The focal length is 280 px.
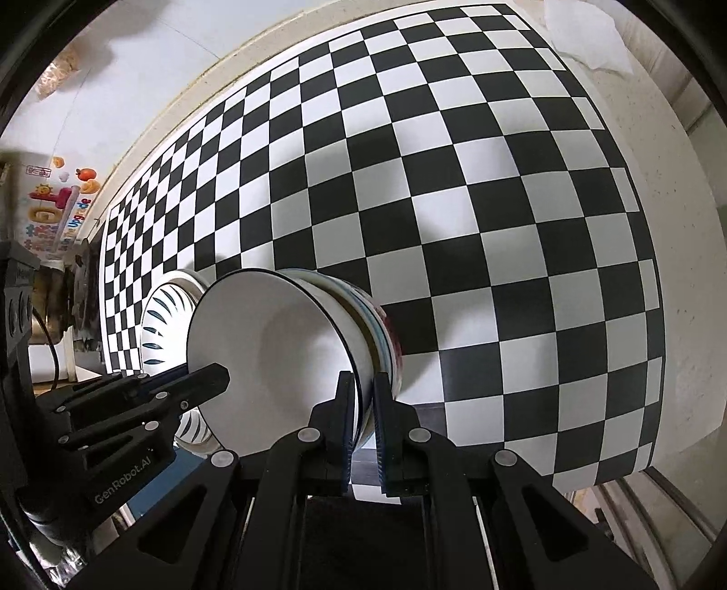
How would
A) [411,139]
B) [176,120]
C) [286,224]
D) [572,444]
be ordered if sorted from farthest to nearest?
[176,120], [286,224], [411,139], [572,444]

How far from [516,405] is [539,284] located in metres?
0.09

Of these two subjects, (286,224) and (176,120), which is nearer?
(286,224)

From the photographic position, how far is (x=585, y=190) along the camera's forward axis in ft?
0.48

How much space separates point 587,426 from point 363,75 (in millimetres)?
376

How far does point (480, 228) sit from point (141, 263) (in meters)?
0.49

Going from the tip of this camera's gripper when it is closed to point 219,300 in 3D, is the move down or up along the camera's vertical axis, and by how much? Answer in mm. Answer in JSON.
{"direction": "up", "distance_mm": 43}

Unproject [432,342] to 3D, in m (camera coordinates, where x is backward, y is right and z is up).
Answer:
(-0.196, 0.050, -0.022)

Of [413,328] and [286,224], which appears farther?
[286,224]

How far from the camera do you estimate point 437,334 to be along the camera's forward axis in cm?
19.4

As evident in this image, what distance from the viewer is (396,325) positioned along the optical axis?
0.674ft

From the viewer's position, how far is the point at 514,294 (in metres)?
0.17

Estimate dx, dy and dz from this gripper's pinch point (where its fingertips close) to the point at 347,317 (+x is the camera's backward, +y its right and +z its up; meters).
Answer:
(-0.004, -0.008, 0.034)

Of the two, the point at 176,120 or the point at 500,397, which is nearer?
the point at 500,397

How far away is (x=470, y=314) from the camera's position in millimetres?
185

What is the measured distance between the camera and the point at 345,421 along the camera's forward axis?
0.295ft

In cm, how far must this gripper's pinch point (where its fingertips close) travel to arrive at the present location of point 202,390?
9.0

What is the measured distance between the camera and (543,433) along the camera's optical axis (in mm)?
162

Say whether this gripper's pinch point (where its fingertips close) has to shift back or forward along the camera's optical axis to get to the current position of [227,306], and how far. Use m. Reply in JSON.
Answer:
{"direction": "forward", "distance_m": 0.023}

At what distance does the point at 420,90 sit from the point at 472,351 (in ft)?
0.75

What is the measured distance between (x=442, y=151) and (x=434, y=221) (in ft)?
0.20

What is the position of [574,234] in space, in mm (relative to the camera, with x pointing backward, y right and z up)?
(-154, 152, 55)

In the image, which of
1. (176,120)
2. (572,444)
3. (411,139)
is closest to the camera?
(572,444)

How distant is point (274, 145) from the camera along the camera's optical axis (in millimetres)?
252

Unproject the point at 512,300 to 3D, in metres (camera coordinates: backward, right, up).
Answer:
(-0.174, 0.104, 0.007)

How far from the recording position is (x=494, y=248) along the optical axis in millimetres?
178

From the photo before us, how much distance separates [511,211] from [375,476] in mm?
238
